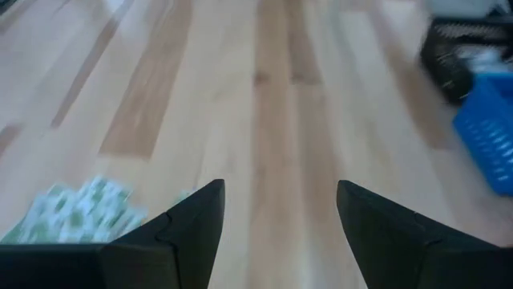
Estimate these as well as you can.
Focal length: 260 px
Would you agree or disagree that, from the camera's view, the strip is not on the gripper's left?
disagree
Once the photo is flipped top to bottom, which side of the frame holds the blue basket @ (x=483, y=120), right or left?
right
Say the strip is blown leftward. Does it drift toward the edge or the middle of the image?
the edge
